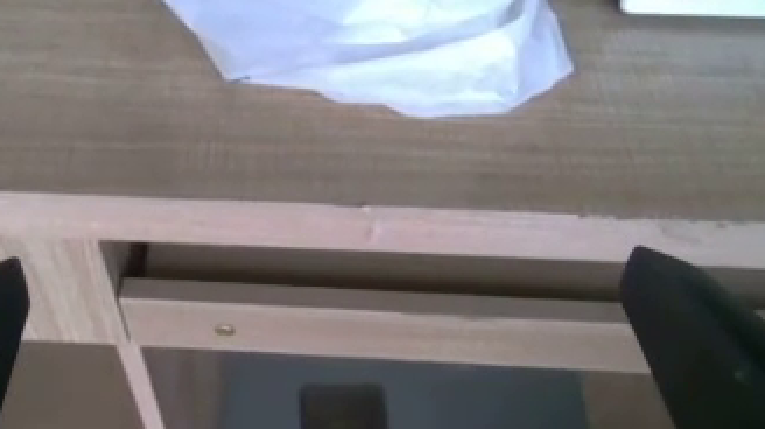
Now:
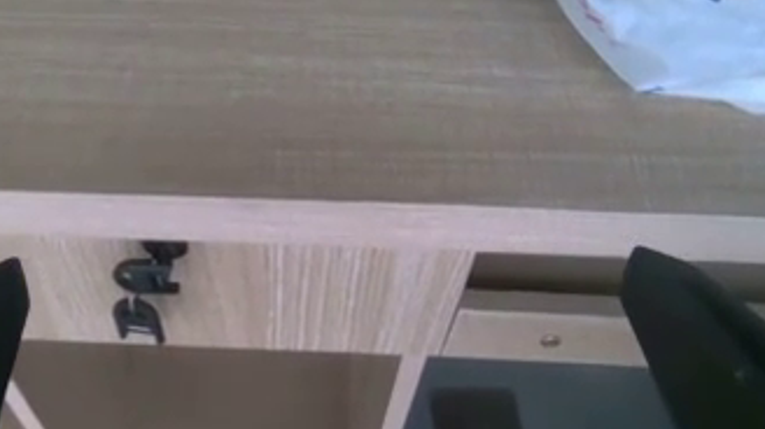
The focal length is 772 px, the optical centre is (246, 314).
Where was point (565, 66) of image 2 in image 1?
[180, 57]
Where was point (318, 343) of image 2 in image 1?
hidden
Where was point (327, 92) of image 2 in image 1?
out of view
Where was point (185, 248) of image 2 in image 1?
out of view
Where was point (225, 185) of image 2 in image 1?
out of view
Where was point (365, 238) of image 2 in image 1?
out of view
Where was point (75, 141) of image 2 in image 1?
out of view
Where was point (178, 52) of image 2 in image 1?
out of view
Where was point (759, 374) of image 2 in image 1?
on the gripper
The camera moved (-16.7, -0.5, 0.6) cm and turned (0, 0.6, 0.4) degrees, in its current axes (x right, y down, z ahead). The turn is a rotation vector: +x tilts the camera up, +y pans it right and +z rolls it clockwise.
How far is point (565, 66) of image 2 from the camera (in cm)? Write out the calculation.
In image 1: (180, 57)
Lens distortion: small
Corrected for the turn = (180, 57) rotated by (0, -0.6, -0.4) degrees = (170, 57)
Parallax in x = 170 - 565 = -395 px
Pixels from centre = 170 - 246 = -76 px
Depth = (focal length · move right - pixels from centre · move ahead) / parallax = (772 · (-16.7) - (-76) · 0.6) / (-395) = (-12892.4 - (-45.6)) / (-395) = -12846.8 / (-395) = 32.5 cm
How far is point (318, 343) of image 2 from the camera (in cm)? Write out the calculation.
In image 1: hidden, so can't triangulate
Depth by eye ≈ 39.6 cm
